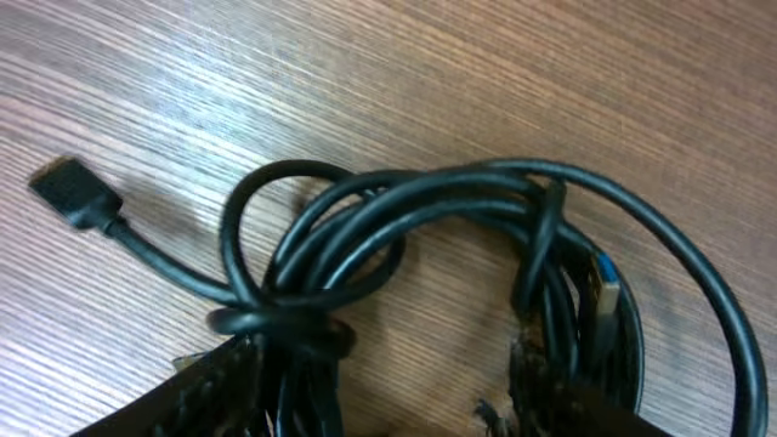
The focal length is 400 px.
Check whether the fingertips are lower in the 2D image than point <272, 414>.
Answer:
no
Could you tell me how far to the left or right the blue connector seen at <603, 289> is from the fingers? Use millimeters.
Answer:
right: 64
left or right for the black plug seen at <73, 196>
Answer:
left
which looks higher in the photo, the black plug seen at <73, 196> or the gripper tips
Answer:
the black plug seen at <73, 196>
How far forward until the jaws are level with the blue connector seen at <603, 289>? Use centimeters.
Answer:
2.3
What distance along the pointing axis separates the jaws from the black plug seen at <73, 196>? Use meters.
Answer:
0.050
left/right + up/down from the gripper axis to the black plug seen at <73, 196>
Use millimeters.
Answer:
left: 106, up: 22
